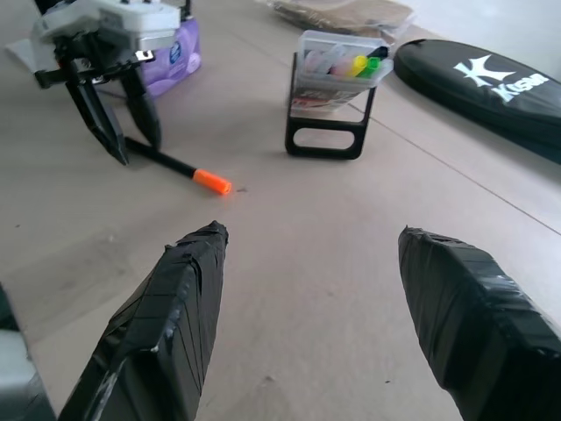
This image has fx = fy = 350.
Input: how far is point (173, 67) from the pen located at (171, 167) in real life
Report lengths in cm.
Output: 14.0 centimetres
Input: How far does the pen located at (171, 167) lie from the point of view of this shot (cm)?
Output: 27.6 centimetres
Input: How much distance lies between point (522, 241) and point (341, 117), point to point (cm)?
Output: 19.6 centimetres
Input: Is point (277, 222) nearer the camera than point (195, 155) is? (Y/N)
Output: Y
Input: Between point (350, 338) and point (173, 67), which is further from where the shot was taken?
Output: Point (173, 67)
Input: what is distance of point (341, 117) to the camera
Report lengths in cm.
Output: 35.5 centimetres
